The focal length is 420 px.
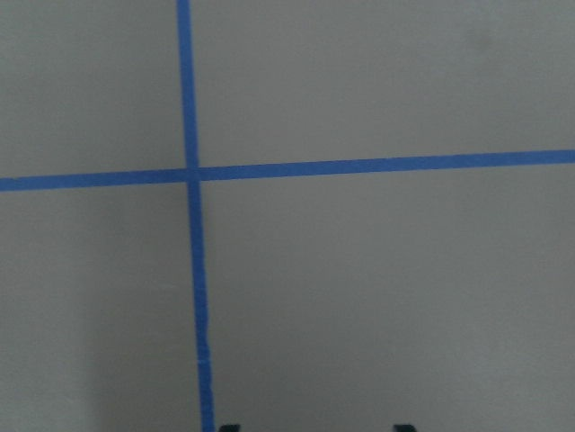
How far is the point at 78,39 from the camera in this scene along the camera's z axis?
31.2 cm

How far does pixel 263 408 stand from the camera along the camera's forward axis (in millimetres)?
311

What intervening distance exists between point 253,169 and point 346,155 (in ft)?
0.230

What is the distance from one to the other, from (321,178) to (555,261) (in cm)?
18.6

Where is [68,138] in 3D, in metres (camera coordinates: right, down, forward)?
(-0.164, -0.060, 0.312)

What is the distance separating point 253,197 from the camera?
12.27 inches

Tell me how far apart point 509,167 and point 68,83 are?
336mm

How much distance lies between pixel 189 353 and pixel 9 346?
0.447 ft

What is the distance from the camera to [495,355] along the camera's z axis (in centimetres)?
31.0

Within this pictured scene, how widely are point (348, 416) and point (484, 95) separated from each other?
0.260 metres

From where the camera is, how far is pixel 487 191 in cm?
31.1

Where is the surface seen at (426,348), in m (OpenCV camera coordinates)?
(0.103, 0.097, 0.311)

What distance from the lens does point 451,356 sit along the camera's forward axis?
0.311m

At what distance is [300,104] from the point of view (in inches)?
12.28

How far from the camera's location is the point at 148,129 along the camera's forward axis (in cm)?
31.2

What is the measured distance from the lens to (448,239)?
311 millimetres

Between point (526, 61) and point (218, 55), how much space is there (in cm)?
23.1

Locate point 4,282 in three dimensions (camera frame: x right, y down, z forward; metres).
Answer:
(-0.213, 0.048, 0.313)
